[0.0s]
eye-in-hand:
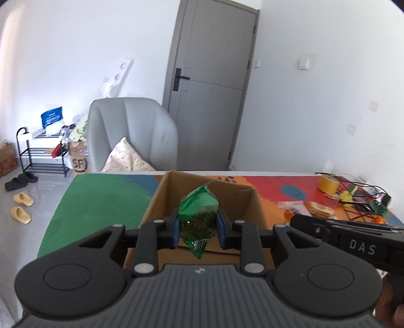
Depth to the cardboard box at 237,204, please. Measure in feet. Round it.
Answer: 1
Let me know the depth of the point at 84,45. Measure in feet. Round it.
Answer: 4
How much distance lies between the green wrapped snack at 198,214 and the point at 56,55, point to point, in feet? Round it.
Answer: 7
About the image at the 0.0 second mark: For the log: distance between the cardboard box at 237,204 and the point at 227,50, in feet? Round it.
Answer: 6
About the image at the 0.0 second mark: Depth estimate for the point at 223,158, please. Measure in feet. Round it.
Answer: 7
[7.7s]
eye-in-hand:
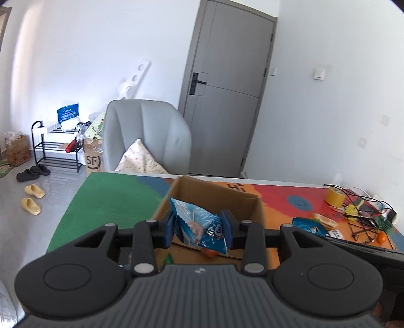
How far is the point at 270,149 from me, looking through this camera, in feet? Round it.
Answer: 6
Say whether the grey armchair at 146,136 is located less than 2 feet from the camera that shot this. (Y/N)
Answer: N
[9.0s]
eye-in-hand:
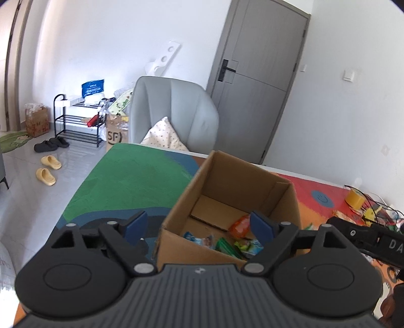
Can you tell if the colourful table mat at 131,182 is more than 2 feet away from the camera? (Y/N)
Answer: N
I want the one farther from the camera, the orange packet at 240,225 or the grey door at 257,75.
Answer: grey door
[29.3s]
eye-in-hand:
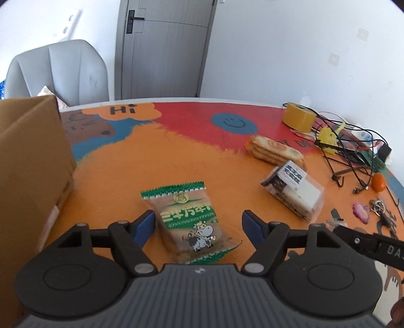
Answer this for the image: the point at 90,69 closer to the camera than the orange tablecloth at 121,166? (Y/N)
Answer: N
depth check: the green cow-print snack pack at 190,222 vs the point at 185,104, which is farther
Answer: point at 185,104
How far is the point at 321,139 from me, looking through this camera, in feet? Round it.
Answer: 1
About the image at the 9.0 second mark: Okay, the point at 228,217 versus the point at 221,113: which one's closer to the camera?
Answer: point at 228,217
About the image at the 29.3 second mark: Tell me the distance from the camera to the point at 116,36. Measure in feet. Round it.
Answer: 4
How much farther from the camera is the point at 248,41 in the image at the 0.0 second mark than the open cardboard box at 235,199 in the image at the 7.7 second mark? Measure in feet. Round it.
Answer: 4
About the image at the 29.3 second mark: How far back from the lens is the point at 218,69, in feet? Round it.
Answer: 5
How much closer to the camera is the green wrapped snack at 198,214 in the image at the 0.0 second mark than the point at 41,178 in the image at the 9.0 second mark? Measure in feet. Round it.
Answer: 3
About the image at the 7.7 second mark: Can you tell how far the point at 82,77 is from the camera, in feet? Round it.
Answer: 5
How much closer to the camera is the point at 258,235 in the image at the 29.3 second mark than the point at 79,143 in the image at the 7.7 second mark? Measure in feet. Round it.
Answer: 5
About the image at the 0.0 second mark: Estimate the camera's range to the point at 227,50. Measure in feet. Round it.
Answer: 5
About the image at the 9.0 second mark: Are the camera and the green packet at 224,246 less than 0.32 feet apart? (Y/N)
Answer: N
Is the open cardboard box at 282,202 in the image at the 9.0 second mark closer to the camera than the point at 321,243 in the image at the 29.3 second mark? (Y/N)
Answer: N
